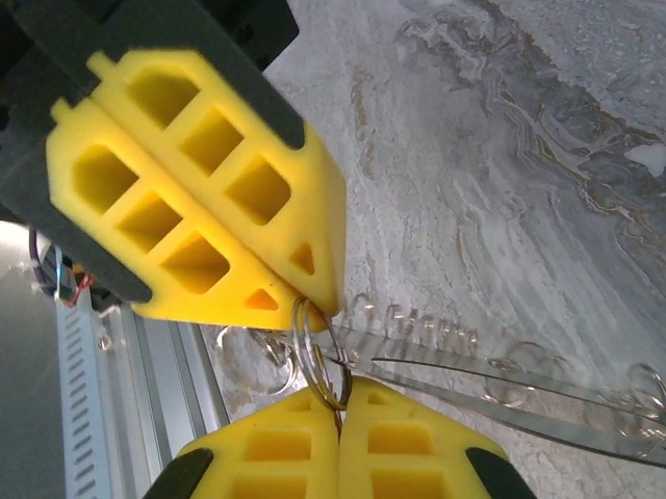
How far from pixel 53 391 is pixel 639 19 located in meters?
0.51

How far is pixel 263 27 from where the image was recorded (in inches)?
4.77

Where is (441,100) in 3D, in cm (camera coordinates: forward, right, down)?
(29.9, 7.9, -11.1)

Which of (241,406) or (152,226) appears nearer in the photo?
(152,226)

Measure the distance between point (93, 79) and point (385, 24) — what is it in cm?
35.0

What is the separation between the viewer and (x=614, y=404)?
0.18 meters

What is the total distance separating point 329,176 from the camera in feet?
0.26

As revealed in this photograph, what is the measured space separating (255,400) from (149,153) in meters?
0.21

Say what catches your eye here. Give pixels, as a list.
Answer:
- keyring (319, 360)

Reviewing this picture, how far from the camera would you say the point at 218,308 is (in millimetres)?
80

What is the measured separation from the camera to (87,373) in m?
0.33

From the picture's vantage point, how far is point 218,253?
8.6 cm

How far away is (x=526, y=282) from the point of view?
22.1 centimetres

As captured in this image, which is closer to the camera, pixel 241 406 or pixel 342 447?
pixel 342 447

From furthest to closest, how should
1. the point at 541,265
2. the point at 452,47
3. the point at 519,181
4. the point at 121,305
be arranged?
1. the point at 121,305
2. the point at 452,47
3. the point at 519,181
4. the point at 541,265

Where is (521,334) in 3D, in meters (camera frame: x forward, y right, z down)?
(0.211, 0.098, 0.044)

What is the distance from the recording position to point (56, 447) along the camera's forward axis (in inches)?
12.01
